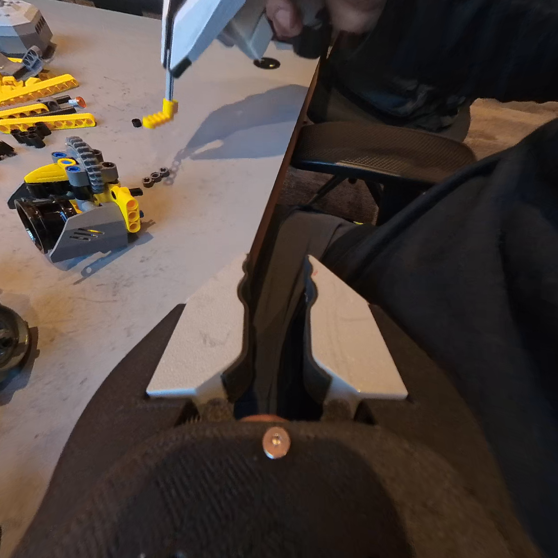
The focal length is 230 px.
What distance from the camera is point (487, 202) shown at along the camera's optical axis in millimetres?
140

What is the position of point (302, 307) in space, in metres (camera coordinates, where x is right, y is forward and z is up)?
(0.020, 0.196, -0.023)

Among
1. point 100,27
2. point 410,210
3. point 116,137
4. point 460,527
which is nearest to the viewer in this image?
point 460,527

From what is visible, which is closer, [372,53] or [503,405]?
[503,405]

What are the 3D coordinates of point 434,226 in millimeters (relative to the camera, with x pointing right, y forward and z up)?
(102, 154, 35)

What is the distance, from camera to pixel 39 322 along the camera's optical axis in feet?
0.418

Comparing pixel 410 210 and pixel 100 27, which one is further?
pixel 100 27

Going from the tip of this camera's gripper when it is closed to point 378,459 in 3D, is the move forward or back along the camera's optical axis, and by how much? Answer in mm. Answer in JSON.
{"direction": "back", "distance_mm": 105}

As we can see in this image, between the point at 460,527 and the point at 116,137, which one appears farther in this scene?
the point at 116,137

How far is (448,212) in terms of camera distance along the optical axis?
15.6cm

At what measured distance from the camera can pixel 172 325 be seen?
8.3cm

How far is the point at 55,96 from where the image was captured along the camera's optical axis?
0.233 meters

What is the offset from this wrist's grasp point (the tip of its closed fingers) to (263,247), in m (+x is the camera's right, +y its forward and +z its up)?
(-0.017, 0.096, 0.018)

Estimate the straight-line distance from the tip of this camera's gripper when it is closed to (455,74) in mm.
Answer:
270

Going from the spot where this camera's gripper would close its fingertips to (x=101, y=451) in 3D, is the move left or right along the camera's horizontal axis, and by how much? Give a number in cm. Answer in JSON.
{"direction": "left", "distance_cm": 3.9}

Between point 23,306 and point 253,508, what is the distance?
167 mm

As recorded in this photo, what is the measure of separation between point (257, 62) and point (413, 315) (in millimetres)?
364

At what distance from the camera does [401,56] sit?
0.223 meters

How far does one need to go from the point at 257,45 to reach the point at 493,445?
27.2 cm

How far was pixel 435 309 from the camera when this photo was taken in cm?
12.4

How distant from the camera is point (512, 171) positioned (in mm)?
142

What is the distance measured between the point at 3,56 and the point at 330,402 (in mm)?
427

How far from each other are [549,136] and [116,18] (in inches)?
20.98

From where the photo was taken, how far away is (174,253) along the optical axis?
155 mm

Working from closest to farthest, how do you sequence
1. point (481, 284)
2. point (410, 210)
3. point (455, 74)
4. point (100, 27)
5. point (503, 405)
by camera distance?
point (503, 405), point (481, 284), point (410, 210), point (455, 74), point (100, 27)

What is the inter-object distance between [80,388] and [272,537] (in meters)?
0.122

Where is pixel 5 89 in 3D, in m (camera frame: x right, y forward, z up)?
(-0.257, 0.220, 0.179)
